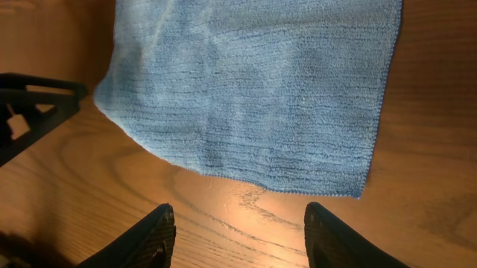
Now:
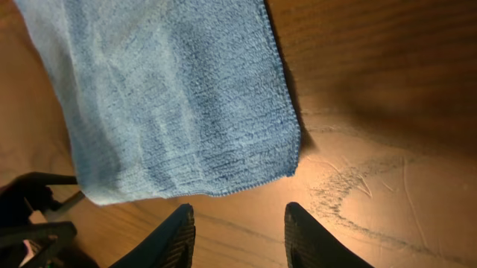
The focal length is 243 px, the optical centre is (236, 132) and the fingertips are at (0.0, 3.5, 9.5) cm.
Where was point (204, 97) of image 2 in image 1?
[302, 112]
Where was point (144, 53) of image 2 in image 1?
[257, 50]
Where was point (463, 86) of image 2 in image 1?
out of view
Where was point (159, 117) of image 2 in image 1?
[239, 105]
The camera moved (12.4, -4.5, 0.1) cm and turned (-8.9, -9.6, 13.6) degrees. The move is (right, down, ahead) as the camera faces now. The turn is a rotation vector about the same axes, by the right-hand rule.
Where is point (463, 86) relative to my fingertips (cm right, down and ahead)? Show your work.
Match in image 1: out of view, so can't triangulate
Depth ≈ 9.2 cm
Right of the camera = (x − centre x) × depth / focal length = (463 − 236) × 9.2 / 243 = 8.6 cm
Down from the camera = (y − centre y) × depth / focal length = (86 − 132) × 9.2 / 243 = -1.7 cm
From the fingertips = (right, down, depth) − fingertips = (8.6, -1.7, 9.2) − (0.0, 3.5, 9.5) = (8.6, -5.2, -0.3) cm
If I closed now, would that point be between the fingertips? no
